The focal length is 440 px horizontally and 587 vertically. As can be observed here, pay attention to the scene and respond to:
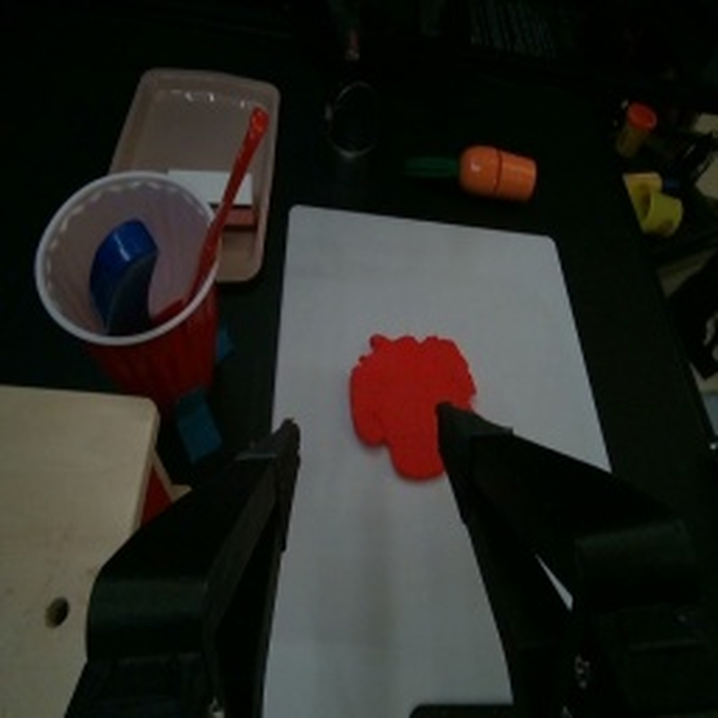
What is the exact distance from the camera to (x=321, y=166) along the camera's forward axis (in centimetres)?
45.7

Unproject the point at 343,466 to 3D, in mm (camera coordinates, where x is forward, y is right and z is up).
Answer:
(334, -13, -60)

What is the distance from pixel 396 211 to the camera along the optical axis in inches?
17.56

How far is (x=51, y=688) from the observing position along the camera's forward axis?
0.157 m

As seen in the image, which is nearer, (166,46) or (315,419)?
(315,419)

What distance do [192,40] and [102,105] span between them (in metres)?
0.124

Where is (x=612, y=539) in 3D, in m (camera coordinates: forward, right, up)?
(0.073, 0.042, -0.022)

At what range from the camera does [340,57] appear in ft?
1.684

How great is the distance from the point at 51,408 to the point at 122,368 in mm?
57

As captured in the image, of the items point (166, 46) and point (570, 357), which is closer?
point (570, 357)

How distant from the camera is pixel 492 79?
22.08 inches

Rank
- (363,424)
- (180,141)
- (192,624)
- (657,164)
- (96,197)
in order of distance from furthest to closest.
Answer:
(657,164)
(180,141)
(363,424)
(96,197)
(192,624)

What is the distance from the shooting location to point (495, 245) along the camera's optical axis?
1.460 ft

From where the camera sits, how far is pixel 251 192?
39.0 centimetres

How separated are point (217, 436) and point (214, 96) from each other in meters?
0.302

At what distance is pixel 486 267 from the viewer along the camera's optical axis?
0.432 meters

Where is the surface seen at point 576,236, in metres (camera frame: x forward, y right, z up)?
(0.468, 0.231, 0.101)

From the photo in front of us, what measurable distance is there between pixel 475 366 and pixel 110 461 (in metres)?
0.288

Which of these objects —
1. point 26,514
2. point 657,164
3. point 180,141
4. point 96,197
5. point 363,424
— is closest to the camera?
point 26,514

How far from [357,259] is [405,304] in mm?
56

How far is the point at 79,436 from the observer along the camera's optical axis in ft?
0.632

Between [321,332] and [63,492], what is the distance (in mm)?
223

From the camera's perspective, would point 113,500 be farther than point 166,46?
No
